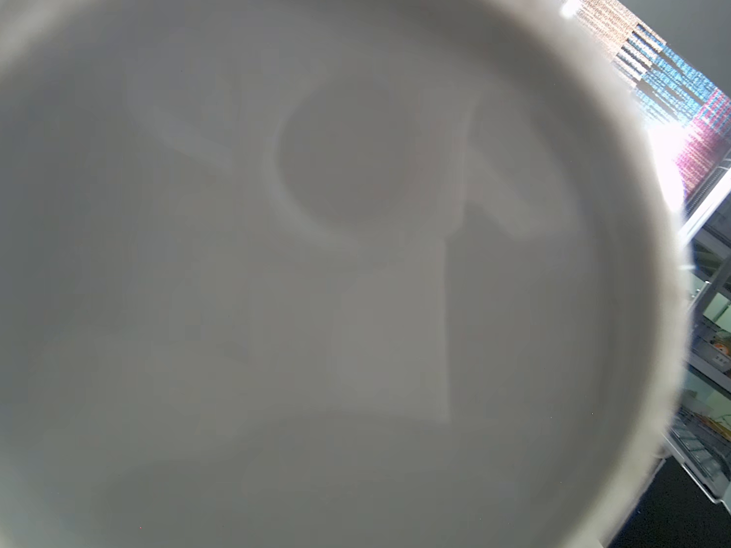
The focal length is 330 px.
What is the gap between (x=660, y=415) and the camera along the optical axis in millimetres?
69

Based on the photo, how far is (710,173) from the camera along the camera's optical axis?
640 millimetres

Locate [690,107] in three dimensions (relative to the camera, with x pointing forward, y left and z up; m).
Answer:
(0.617, -0.629, 0.301)

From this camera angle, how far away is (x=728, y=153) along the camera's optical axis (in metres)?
0.629

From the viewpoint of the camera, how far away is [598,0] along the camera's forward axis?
579 millimetres

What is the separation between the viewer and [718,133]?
0.627m

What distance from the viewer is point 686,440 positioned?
598mm

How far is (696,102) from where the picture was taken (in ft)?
2.018

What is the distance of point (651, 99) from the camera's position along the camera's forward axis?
0.617 meters

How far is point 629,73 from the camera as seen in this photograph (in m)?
0.606

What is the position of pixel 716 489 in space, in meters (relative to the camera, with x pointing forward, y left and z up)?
(0.535, -0.567, -0.325)

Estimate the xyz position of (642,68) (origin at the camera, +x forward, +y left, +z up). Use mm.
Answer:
(604, -525, 363)
